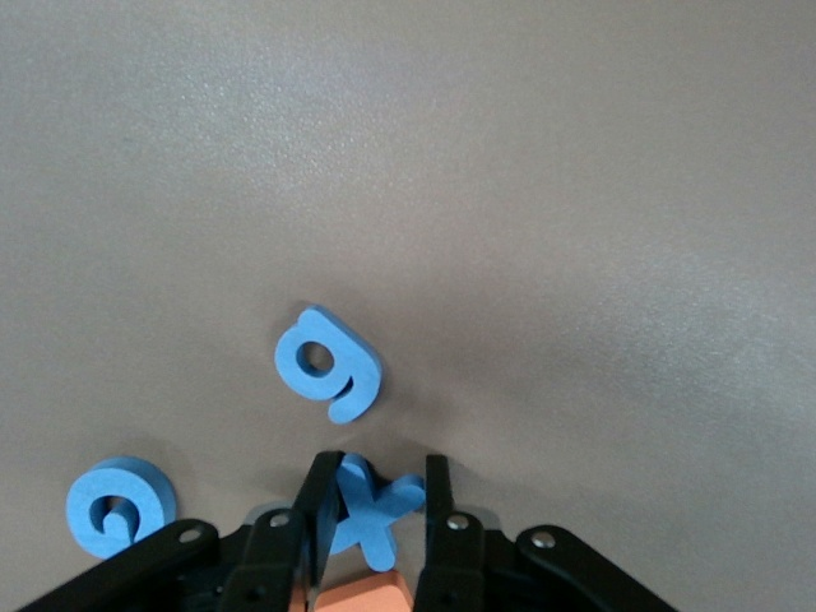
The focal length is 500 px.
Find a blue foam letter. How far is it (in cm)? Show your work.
Pixel: (352, 379)
Edges: (287, 331), (373, 402)
Apparent size = sqrt((373 - 287)^2 + (402 - 331)^2) = 112 px
Actual size ≈ 3.3 cm
Depth = focal length * actual size / apparent size = 500 * 3.3 / 112 = 14.7 cm
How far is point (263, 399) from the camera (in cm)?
15.6
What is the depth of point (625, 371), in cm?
15.2
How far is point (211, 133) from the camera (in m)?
0.144
